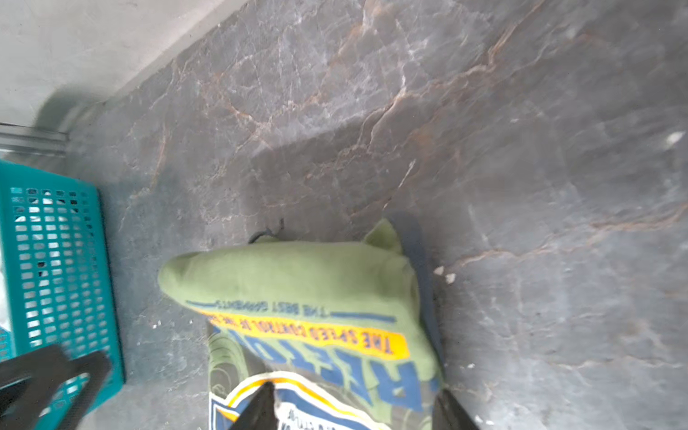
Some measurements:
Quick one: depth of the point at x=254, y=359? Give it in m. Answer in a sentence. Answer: From the viewpoint of this photo, the point at x=254, y=359 is 0.206 meters away.
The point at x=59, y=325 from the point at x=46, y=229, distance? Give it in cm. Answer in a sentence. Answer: Measured point to point, the point at x=59, y=325 and the point at x=46, y=229 are 11.0 centimeters apart.
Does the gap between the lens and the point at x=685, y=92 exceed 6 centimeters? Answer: yes
